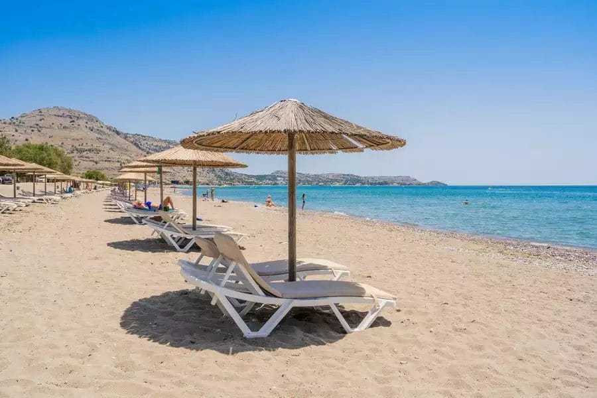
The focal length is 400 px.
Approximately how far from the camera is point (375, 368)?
3.27m

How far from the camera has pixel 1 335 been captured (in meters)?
3.45

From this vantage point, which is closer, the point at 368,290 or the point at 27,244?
the point at 368,290

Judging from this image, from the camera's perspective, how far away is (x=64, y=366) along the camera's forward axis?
2973 millimetres

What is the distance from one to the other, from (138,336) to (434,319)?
3128mm

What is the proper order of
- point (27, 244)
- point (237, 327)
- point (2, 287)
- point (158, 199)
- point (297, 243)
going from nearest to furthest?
point (237, 327)
point (2, 287)
point (27, 244)
point (297, 243)
point (158, 199)

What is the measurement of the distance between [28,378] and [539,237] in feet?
57.2

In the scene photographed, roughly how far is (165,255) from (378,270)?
402 cm

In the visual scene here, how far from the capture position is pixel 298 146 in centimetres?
633

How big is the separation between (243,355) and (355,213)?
26.4 metres

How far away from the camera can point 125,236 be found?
9.84 m

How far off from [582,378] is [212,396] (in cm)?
298

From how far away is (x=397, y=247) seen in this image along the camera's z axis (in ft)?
35.5

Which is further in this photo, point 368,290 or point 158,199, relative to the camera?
point 158,199

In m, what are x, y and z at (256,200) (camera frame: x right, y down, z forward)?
(-5.66, 0.22, 54.06)

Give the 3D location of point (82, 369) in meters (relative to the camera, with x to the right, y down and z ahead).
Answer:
(-1.58, 1.25, 2.95)

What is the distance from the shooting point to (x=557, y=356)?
3.73m

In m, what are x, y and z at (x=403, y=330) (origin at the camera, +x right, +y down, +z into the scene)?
(1.09, 1.36, 4.16)

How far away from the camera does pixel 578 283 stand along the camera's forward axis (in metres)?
7.25

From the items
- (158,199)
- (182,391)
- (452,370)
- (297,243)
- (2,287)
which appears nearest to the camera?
(182,391)

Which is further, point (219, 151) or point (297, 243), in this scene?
point (297, 243)

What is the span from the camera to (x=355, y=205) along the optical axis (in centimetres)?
4138

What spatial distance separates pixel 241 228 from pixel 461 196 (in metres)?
66.9
